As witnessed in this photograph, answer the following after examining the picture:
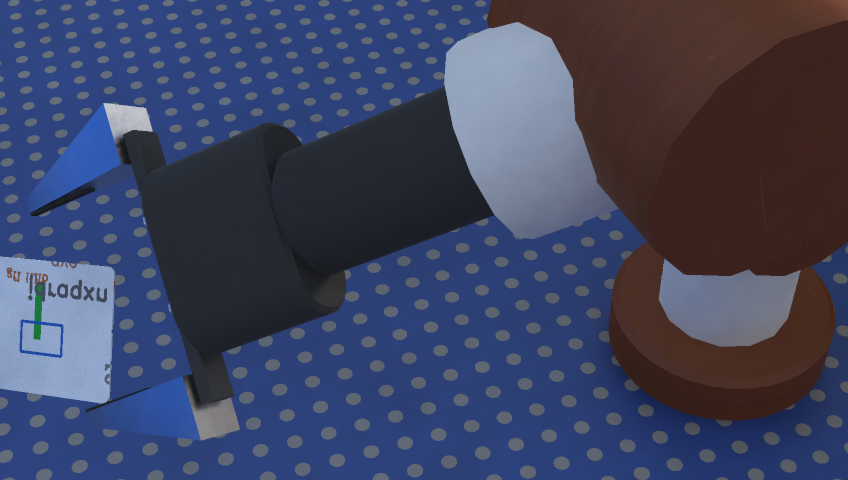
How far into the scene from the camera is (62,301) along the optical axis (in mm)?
528

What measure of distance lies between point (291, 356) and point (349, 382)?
39 millimetres

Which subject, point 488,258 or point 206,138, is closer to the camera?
point 488,258

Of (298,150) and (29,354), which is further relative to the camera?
(29,354)

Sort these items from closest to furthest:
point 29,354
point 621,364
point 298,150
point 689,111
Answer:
point 689,111 → point 298,150 → point 29,354 → point 621,364

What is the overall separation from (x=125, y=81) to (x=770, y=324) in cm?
48.9

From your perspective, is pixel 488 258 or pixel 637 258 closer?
pixel 637 258

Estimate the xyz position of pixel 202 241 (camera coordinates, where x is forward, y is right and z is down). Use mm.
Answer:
(478, -80, 1)

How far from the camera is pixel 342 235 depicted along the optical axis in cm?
45.5

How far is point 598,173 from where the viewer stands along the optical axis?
409 mm

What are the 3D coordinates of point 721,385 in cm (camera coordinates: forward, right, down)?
(69.7, 15.7, 7.7)

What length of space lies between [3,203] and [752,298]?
47.6cm

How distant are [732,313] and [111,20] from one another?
1.772 ft

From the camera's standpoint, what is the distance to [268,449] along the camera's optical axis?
712mm

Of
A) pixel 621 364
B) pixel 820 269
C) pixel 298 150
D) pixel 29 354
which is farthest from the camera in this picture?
pixel 820 269

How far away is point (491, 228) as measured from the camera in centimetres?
83.0

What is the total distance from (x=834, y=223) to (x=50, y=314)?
36.8cm

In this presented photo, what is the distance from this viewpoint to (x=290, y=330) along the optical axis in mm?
772

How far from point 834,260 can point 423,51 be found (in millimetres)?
331

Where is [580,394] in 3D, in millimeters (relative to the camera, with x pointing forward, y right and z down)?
(735, 87, 86)

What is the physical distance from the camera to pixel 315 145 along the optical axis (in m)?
0.465

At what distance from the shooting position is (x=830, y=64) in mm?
373

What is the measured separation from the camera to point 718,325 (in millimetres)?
702
